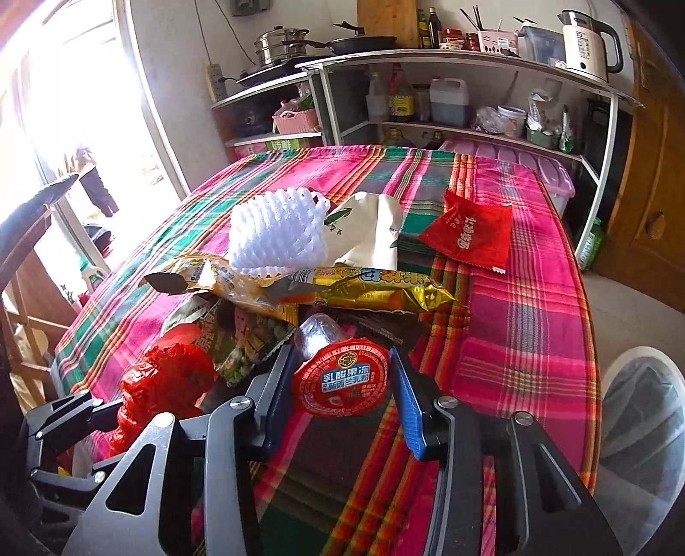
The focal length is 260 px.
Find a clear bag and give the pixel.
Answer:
[642, 410]

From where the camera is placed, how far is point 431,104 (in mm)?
864

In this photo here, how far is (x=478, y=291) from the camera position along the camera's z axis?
0.558 ft

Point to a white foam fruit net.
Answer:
[274, 231]

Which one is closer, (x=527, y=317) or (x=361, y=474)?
(x=361, y=474)

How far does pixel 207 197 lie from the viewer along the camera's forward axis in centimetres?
39.7

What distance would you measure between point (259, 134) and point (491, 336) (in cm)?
140.0

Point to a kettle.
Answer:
(587, 43)

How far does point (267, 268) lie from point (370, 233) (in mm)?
93

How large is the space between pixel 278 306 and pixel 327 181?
0.24 m

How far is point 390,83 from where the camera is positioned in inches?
33.57

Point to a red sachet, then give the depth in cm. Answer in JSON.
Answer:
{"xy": [471, 235], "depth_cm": 20.7}

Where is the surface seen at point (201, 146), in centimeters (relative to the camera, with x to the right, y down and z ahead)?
(-74.2, -75.5, 111.6)

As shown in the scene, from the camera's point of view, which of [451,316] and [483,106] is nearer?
[451,316]

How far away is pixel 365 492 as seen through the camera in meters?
0.10

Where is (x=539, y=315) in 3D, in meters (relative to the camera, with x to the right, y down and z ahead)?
(0.138, 0.020, 0.145)

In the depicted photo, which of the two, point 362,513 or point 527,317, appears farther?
point 527,317

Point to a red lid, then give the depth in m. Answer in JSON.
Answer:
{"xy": [340, 377], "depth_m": 0.108}

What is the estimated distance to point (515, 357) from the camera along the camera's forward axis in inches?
5.21

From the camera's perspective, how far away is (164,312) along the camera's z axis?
21.5cm

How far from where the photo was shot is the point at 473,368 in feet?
0.44

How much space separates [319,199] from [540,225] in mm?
223

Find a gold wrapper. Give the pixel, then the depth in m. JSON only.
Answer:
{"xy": [377, 291], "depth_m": 0.145}
